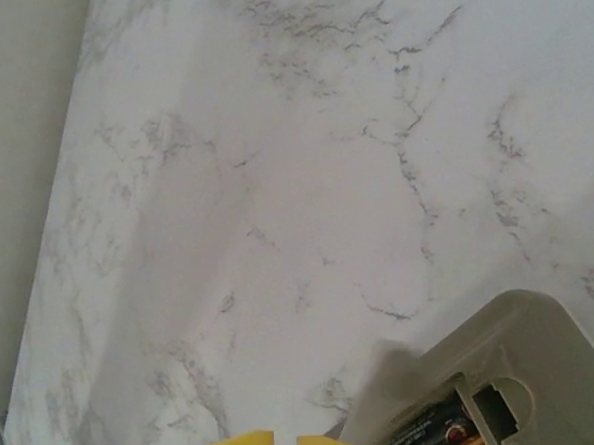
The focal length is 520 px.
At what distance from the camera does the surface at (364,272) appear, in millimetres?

~184 millimetres

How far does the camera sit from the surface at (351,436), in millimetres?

~148 millimetres

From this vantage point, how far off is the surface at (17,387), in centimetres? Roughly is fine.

~60 centimetres

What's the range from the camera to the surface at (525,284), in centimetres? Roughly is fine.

~14 centimetres

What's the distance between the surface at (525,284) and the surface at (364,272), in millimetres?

~59 millimetres

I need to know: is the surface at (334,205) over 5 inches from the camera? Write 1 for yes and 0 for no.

1

